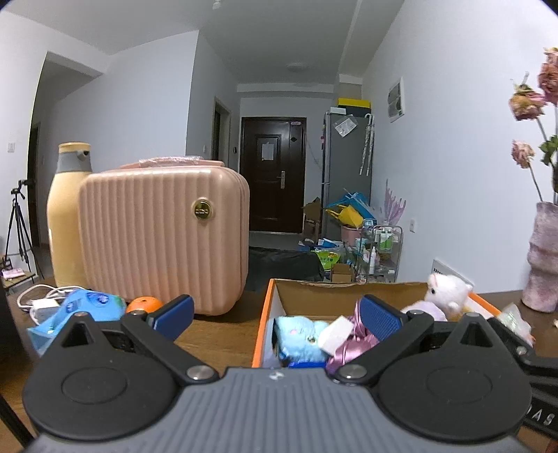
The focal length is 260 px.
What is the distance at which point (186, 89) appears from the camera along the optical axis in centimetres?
233.3

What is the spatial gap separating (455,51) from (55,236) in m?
1.779

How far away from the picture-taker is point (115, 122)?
2429 millimetres

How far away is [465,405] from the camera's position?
0.037m

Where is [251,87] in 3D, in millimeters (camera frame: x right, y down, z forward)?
(-456, -2547, 4076)

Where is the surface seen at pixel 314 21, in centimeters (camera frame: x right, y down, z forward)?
(38.0, -220.0, 203.5)

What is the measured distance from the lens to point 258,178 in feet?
15.420

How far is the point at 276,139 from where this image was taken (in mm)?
4541

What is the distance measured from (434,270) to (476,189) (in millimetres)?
565

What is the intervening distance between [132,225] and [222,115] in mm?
3964

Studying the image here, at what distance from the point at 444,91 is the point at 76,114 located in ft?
12.962

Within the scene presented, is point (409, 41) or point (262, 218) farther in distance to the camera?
point (262, 218)

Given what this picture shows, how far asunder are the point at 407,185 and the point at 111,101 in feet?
10.797

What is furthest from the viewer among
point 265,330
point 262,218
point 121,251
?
point 262,218

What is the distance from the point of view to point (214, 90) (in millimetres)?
3027

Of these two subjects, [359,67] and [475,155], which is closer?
[475,155]

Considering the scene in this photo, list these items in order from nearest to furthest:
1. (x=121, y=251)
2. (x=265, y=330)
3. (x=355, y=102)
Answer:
(x=265, y=330), (x=121, y=251), (x=355, y=102)

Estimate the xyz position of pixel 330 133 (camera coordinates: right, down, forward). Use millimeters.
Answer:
(599, -1128, 2770)

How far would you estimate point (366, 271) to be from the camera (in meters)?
2.009

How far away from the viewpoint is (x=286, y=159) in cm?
460.1

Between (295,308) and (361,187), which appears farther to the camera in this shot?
(361,187)

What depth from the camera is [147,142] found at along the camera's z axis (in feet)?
8.069

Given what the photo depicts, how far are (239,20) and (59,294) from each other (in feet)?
9.525
